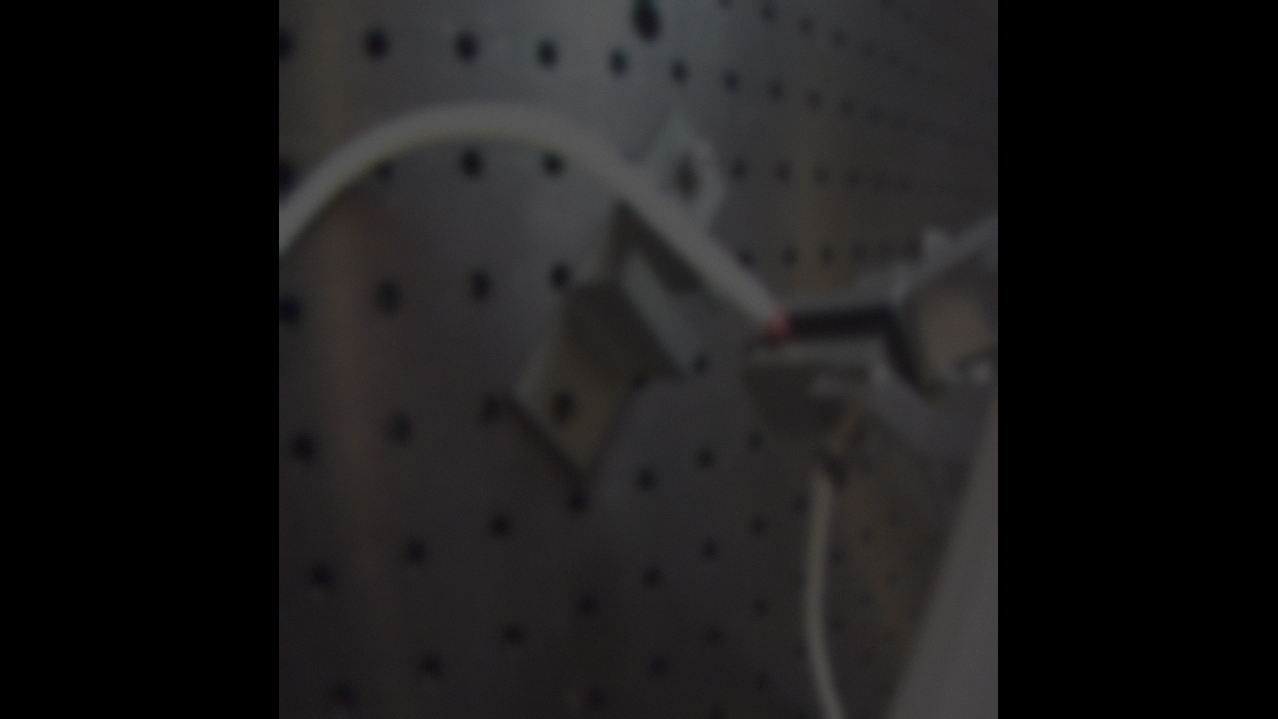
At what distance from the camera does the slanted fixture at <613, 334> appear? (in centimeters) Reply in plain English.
It's about 16cm away.

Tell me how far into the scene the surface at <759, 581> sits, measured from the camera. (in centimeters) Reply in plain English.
The camera is 22cm from the surface at <759, 581>.

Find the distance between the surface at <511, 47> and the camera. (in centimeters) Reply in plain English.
Its depth is about 15cm.

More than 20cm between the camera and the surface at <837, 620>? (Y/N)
Y

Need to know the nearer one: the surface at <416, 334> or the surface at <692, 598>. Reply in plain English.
It's the surface at <416, 334>.

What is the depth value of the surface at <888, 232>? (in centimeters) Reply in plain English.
The camera is 27cm from the surface at <888, 232>.

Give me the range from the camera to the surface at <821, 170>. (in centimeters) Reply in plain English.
About 24cm from the camera.

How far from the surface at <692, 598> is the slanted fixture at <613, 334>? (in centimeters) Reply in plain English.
8cm

